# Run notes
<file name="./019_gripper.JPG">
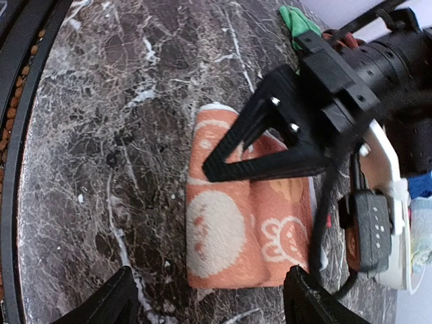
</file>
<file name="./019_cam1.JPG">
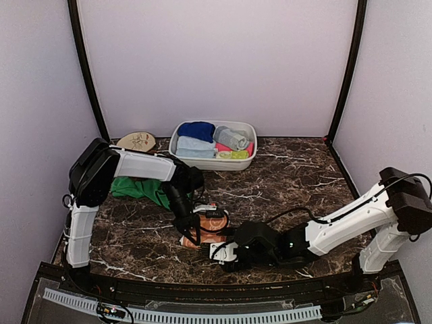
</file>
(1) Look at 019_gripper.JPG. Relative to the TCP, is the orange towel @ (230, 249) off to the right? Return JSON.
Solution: {"value": true}
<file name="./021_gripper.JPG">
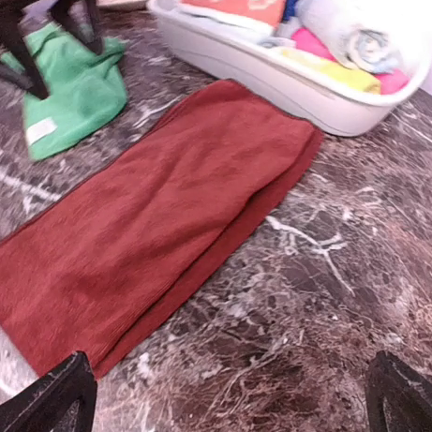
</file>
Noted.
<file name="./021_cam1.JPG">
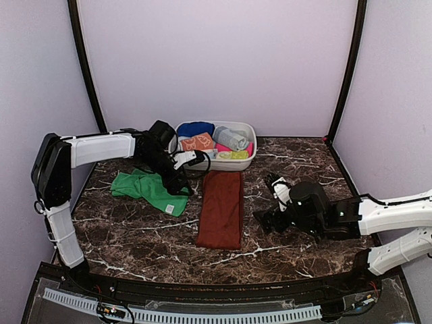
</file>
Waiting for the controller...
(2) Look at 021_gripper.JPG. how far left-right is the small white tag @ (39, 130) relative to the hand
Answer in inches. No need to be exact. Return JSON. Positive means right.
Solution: {"right_in": -9}
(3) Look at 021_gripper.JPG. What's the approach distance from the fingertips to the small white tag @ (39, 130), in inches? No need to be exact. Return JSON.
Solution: {"value_in": 10}
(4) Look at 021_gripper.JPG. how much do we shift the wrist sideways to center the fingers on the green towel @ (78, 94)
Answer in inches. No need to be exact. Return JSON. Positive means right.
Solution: {"right_in": -7}
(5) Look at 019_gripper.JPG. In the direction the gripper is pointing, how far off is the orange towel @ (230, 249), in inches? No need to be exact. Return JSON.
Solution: {"value_in": 1}
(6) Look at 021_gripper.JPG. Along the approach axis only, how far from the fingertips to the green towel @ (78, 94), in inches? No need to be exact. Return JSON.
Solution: {"value_in": 12}
